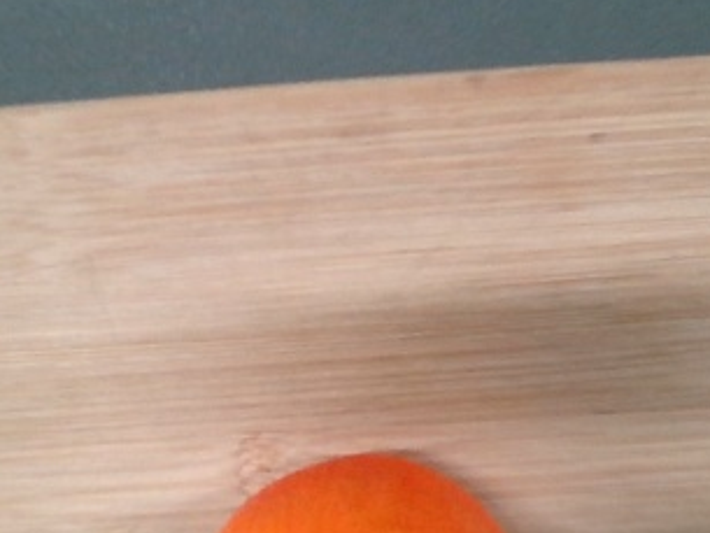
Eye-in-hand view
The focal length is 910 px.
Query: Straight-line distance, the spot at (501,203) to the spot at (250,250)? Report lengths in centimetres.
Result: 5.3
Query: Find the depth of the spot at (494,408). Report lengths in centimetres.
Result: 19.5
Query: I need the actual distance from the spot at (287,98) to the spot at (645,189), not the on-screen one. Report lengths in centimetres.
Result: 7.6
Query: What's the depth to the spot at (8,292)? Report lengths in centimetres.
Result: 19.6
